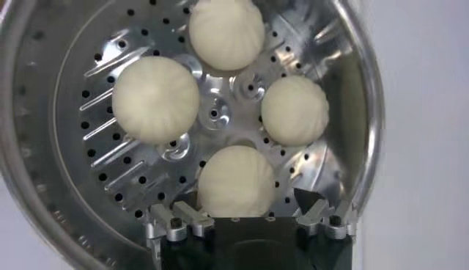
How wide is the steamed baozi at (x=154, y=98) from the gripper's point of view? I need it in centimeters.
7.0 centimeters.
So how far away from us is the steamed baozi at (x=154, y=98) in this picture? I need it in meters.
0.190 meters.
